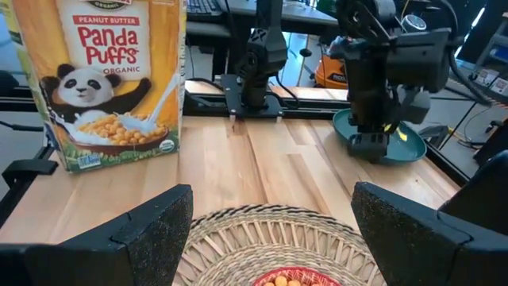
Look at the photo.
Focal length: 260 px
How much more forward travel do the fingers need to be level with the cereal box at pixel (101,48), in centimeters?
To be level with the cereal box at pixel (101,48), the gripper must still advance 23.3 cm.
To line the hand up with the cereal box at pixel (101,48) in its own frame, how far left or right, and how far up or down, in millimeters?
In the gripper frame, pointing the fingers straight at the cereal box at pixel (101,48) calls for a shift of 194 mm left and 56 mm up.
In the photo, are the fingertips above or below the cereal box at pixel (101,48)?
The fingertips appear below the cereal box at pixel (101,48) in the photo.
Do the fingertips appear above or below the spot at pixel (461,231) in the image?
In the image, the fingertips are above the spot at pixel (461,231).
